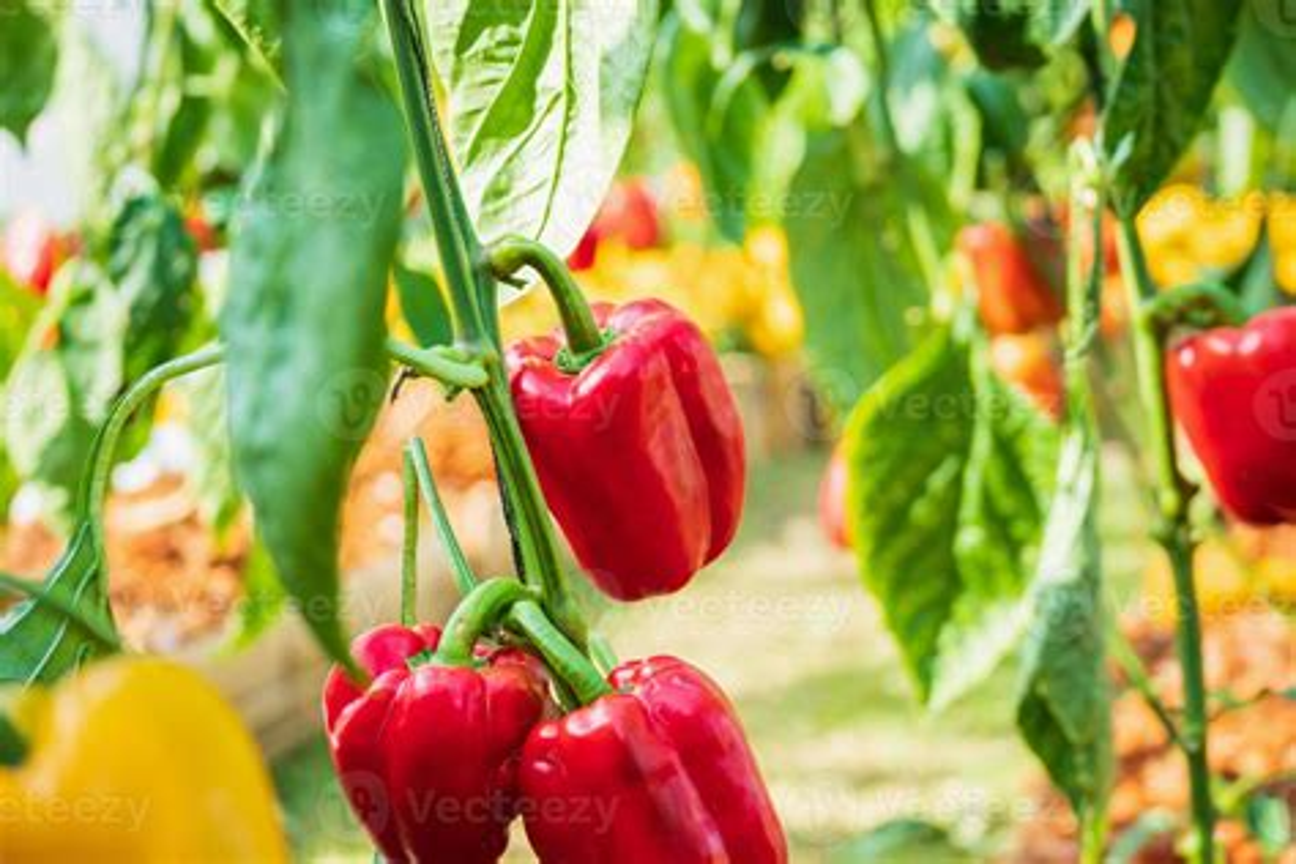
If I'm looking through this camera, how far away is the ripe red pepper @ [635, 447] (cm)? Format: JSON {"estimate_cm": 81.8}
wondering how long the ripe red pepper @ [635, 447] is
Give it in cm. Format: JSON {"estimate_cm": 8.8}
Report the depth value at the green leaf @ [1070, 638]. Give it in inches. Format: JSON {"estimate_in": 36.5}
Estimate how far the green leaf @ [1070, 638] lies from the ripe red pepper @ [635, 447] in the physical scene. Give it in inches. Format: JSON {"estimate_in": 7.6}
